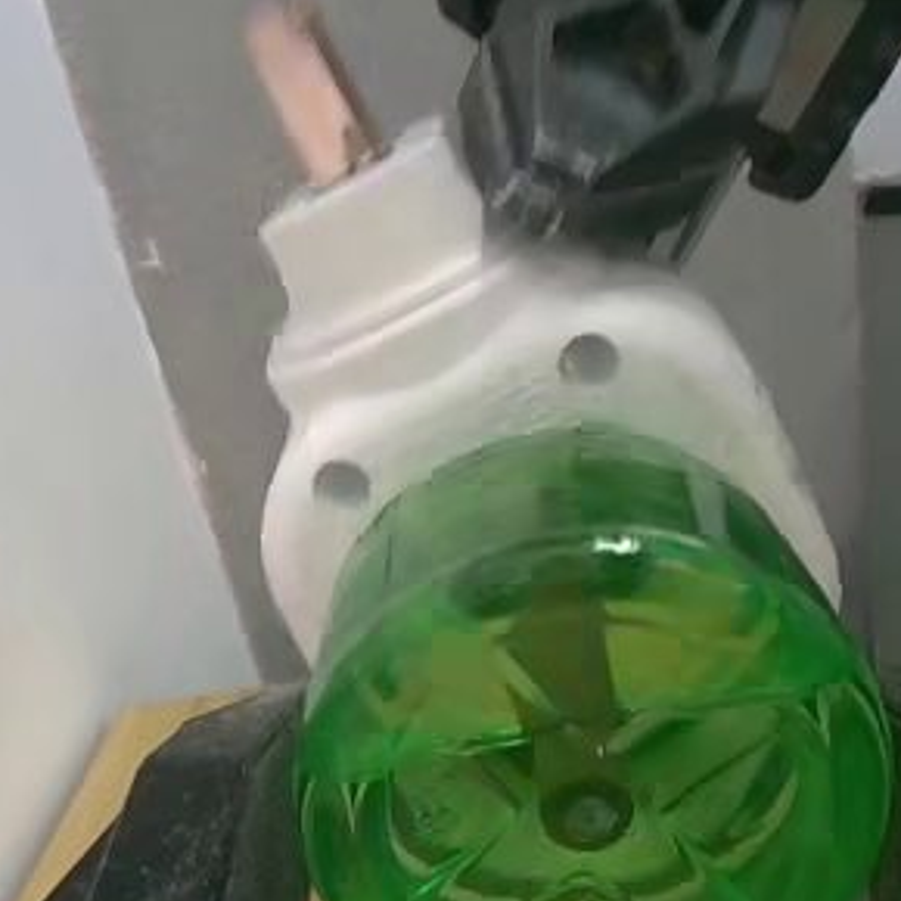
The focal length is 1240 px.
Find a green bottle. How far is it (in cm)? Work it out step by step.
Position in the image: (594, 775)
Opposite edges: (306, 730), (887, 730)
Size in pixels = 887 - 306 = 581 px
Physical size: about 4.0 cm
Distance = focal length * physical size / size in pixels = 1240 * 4.0 / 581 = 8.5 cm
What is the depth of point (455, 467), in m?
0.11
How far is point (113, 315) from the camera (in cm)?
75.1
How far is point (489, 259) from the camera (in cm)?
11.3
